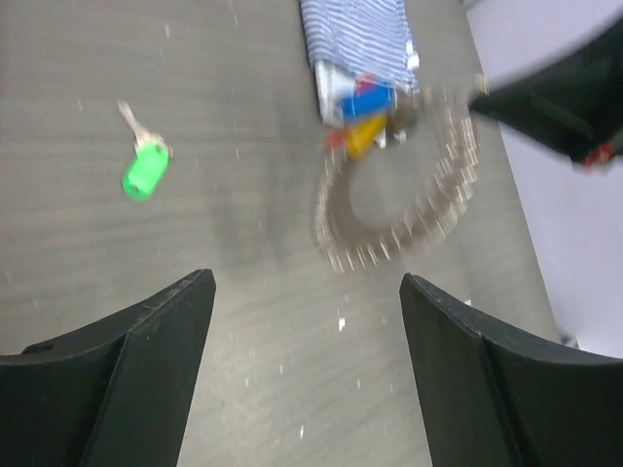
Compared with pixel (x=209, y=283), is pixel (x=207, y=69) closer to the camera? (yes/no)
No.
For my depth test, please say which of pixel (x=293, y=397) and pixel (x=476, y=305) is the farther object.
Pixel (x=476, y=305).
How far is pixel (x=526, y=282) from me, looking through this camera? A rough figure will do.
26 inches.
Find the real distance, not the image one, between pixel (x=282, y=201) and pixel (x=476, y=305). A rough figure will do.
14 inches.
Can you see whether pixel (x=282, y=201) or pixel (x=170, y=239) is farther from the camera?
Pixel (x=282, y=201).
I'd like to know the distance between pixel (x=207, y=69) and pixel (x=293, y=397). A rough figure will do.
12 inches.
